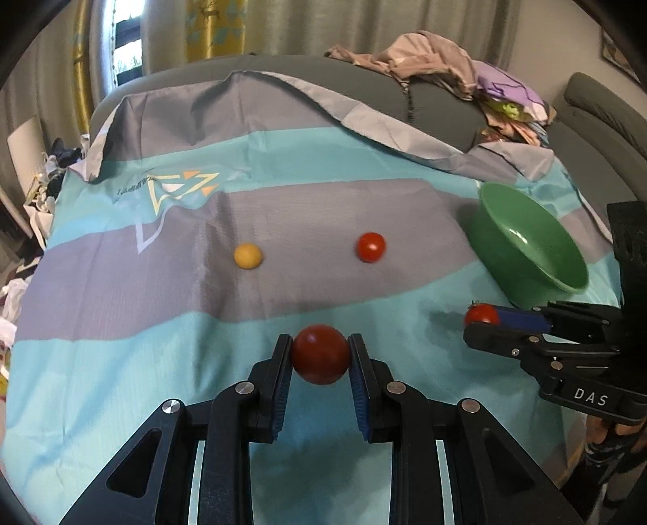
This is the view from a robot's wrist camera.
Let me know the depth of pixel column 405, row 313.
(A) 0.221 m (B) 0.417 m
A
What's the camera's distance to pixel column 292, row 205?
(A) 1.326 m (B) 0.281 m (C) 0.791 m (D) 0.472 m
B
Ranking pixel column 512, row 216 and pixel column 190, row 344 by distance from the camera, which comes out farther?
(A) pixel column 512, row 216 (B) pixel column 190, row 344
A
